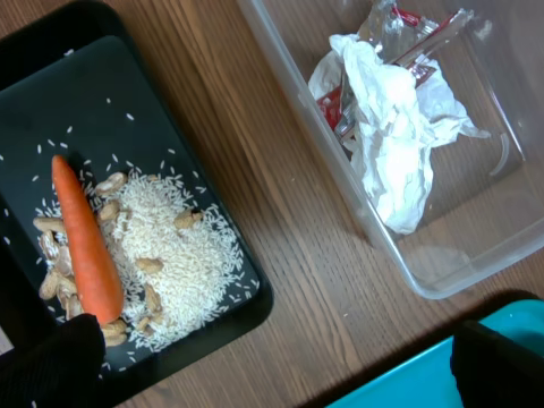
(1) quick one: does the teal tray @ (417, 384) move right or left to get to the black tray @ (1, 103)? Answer in JSON.
Solution: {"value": "left"}
(2) Vertical direction only, in the image: which way is the black tray @ (1, 103) from the teal tray @ (417, 384), up or down? Answer in JSON.
Solution: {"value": "up"}
